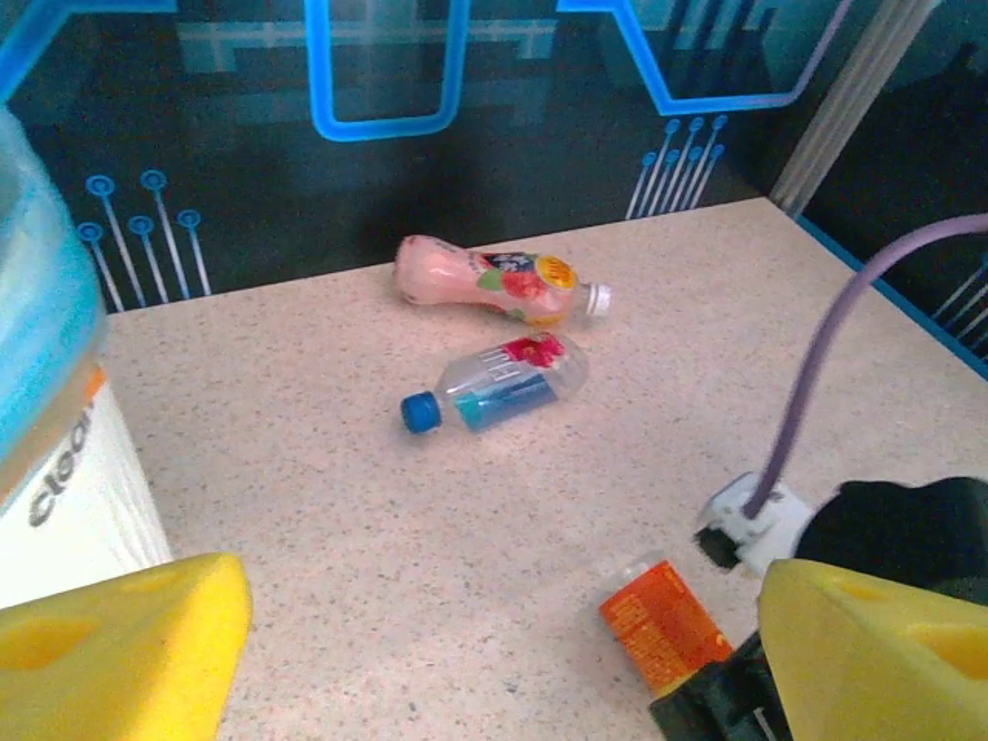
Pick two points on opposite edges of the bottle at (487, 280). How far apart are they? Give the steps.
Actual size ≈ 20.9 cm
Edges: (395, 263), (609, 303)
Size in the image = √((609 - 395)² + (303 - 263)²) = 218 px
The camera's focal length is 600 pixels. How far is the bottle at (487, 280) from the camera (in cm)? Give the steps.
Depth = focal length × actual size / size in the image = 600 × 20.9 / 218 = 57.5 cm
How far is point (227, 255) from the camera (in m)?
0.547
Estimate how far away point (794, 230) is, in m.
0.823
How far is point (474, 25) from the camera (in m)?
0.499
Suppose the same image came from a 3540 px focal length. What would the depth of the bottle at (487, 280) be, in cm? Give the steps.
Depth = focal length × actual size / size in the image = 3540 × 20.9 / 218 = 339.4 cm
